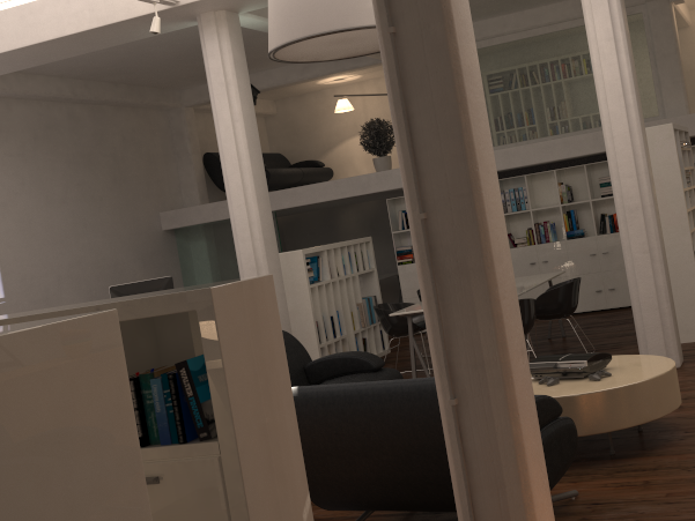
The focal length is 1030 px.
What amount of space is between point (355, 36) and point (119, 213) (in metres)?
11.1

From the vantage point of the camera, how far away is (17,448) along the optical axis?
10.6 ft

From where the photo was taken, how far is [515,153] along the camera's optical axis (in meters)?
16.9

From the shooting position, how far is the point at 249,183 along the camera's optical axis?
12.8 meters

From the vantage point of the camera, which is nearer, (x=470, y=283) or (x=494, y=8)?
(x=470, y=283)

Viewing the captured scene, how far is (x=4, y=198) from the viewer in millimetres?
16215

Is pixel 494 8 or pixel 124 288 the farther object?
pixel 494 8

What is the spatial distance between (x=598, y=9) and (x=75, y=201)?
1019 cm

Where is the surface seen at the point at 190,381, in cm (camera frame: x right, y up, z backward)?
(-66, -51, -443)

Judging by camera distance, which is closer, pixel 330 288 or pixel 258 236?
pixel 258 236

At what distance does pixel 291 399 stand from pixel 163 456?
0.65m

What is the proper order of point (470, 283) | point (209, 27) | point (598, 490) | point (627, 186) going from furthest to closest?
1. point (209, 27)
2. point (627, 186)
3. point (598, 490)
4. point (470, 283)

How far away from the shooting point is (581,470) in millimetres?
7596

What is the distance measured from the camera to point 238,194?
12787 millimetres

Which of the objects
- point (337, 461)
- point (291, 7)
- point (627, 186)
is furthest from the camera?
point (627, 186)

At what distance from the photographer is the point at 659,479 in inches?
275

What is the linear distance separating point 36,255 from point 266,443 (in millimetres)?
12999

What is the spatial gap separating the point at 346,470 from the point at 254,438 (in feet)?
6.68

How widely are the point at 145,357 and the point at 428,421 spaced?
1.77 metres

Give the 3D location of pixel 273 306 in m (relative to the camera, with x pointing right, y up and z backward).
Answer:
(-0.34, -0.21, -4.76)

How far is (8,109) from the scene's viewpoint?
652 inches

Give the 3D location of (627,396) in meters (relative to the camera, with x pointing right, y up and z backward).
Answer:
(2.09, -1.02, -7.58)

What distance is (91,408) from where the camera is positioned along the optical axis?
3.55 meters
